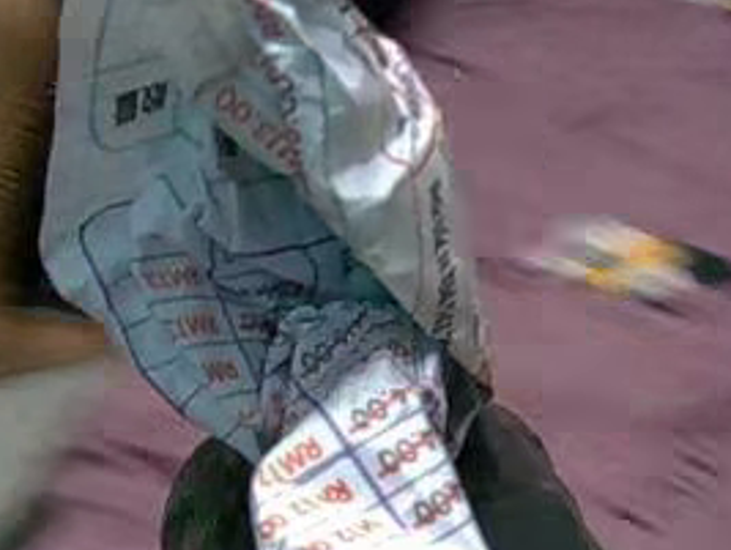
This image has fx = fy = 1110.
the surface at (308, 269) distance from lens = 8.6 cm
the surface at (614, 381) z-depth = 59.2 cm
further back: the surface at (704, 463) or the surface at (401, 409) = The surface at (704, 463)
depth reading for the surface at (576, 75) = 90.8 cm
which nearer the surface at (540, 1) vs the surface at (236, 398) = The surface at (236, 398)
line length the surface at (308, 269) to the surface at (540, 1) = 96.2 cm
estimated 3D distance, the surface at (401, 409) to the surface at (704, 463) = 50.6 cm
